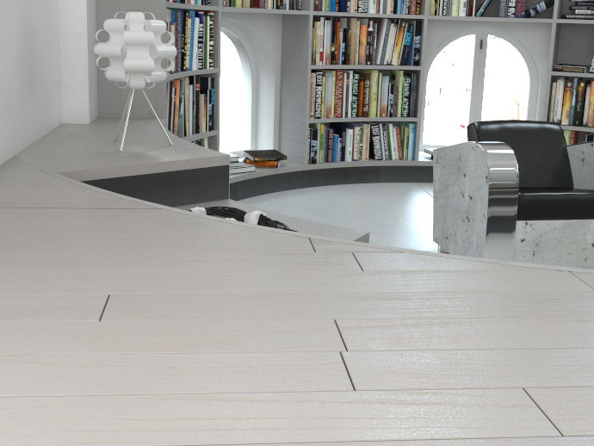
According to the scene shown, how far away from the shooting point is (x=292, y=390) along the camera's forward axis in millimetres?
1078

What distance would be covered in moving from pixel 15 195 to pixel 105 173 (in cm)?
48

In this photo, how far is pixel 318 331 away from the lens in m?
1.28

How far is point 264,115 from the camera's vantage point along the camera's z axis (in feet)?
19.1

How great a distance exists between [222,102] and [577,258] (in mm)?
23558

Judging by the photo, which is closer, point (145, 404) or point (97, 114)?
point (145, 404)

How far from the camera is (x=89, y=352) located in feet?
3.85

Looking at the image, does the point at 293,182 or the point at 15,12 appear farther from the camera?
the point at 293,182

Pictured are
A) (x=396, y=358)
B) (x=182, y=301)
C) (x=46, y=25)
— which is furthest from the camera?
(x=46, y=25)

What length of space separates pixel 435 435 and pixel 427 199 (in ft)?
14.9

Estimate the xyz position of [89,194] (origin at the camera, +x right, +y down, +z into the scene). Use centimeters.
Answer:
(-60, -8, 219)

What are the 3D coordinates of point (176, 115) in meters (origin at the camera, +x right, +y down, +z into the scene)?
(-0.69, -0.62, 4.38)

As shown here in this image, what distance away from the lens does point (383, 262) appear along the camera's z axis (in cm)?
166

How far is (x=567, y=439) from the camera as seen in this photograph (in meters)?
0.98

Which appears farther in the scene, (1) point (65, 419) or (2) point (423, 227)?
(2) point (423, 227)

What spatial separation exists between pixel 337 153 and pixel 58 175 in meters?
3.49

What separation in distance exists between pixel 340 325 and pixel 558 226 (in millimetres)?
2625

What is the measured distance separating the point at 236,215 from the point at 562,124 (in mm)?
3825

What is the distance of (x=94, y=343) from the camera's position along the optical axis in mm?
1207

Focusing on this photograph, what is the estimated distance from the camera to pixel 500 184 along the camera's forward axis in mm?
3544

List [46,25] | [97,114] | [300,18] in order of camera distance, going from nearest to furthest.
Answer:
[46,25] < [97,114] < [300,18]

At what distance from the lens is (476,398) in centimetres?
108

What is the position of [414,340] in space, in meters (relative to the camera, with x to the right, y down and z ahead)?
(0.19, 0.19, 1.26)
